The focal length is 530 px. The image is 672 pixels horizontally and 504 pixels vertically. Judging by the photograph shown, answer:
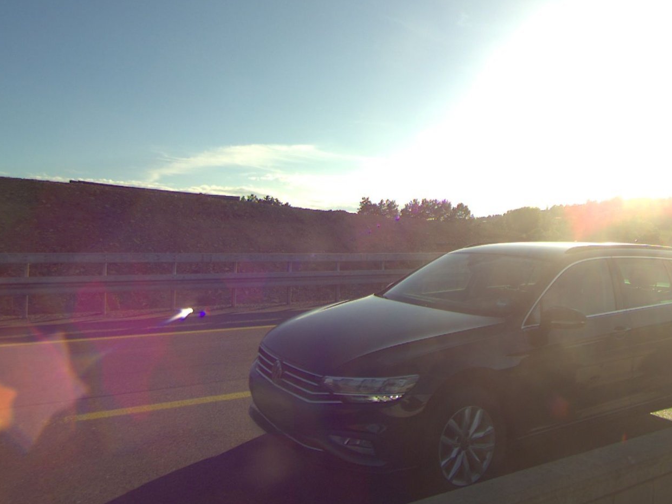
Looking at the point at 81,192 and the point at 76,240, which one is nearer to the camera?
the point at 76,240

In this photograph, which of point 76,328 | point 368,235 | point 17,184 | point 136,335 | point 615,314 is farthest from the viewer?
point 368,235

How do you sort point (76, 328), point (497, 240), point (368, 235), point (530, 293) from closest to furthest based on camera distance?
point (530, 293) < point (76, 328) < point (368, 235) < point (497, 240)

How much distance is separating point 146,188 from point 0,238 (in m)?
5.55

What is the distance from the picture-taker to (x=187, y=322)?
9.14 m

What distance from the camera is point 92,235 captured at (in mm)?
16584

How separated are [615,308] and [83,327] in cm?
779

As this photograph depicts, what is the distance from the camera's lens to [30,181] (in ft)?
59.3

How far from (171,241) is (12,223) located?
4.57m

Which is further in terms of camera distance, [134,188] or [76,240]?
[134,188]

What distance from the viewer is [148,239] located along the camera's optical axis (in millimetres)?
17350

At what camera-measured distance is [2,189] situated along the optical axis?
17092 mm

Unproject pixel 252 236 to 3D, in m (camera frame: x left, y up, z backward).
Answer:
(3.09, 0.58, -19.78)

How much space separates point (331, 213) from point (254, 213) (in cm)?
345

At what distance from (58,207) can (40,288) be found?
8.71m

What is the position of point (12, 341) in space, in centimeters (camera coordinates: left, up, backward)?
(446, -118, -737)

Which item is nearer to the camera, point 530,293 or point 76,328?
point 530,293

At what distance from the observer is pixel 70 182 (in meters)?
18.9

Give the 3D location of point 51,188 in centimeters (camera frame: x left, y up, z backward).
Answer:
(956, 205, -1789)

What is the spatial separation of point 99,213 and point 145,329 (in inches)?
414

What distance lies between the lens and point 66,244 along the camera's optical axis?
15.9m

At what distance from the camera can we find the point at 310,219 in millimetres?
22056

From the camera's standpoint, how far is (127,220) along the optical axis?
58.1 feet
